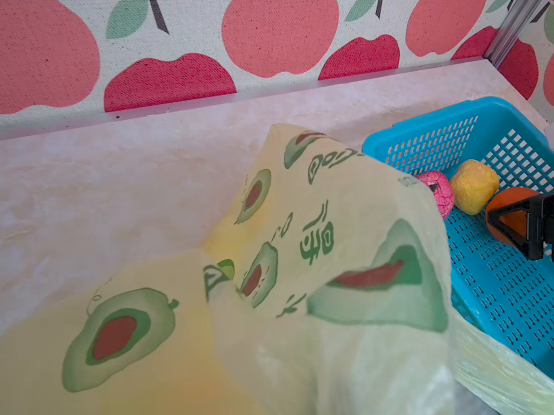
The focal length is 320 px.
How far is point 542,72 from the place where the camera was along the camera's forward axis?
23.71 inches

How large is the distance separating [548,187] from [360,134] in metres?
0.272

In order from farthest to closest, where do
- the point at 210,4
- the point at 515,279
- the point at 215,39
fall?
the point at 215,39
the point at 210,4
the point at 515,279

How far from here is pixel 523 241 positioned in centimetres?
31.7

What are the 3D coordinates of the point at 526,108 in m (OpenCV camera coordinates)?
(0.507, -0.189, 0.572)

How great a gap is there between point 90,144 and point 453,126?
46.8 centimetres

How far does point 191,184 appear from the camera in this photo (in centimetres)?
42.1

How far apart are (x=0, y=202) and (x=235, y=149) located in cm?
25.4

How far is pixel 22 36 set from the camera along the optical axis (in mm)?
399

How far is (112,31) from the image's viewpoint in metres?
0.422

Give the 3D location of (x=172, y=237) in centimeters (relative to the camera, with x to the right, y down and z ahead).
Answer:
(-11.4, 3.2, 38.3)

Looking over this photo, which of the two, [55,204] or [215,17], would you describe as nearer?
[55,204]

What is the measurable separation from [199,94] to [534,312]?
0.557 m

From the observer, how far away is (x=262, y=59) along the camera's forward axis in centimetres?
51.6

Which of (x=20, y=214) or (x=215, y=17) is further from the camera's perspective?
(x=215, y=17)

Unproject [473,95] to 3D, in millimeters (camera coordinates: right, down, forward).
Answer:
(390, -209, 575)

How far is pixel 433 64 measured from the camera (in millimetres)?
660

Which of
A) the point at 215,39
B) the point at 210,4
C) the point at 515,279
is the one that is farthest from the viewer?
the point at 215,39

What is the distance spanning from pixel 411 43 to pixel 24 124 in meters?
0.630

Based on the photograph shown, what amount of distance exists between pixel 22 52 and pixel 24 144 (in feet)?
0.317

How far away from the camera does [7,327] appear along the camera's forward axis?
0.328 meters

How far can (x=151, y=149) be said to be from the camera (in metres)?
0.444

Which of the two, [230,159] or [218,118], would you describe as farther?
[218,118]
